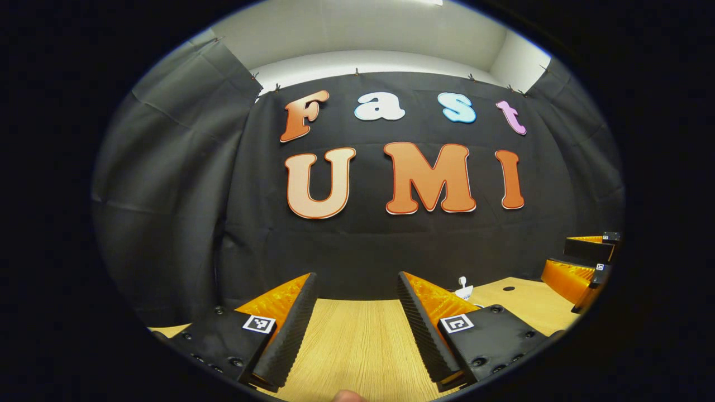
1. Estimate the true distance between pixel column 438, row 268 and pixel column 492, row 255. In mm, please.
300 mm
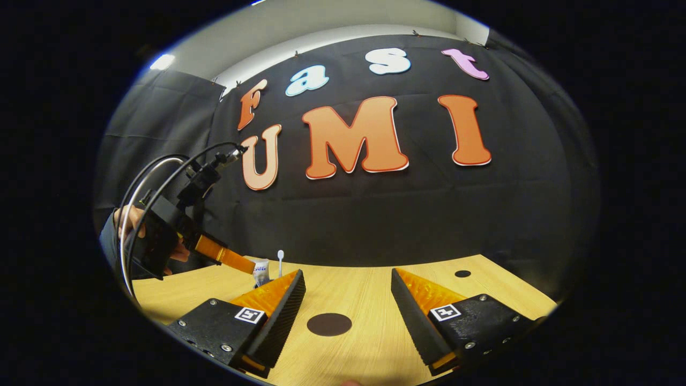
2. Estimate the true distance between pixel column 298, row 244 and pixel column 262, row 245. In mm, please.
229 mm
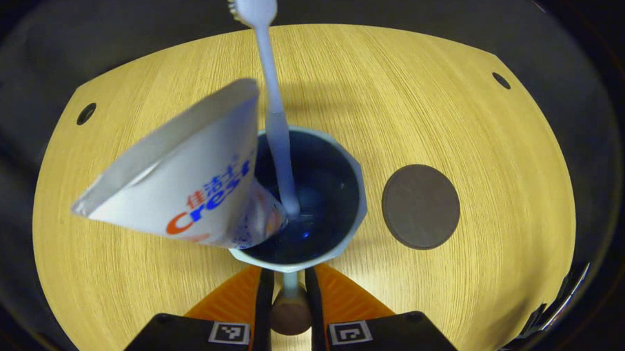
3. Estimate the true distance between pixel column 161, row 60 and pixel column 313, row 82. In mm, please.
324 mm
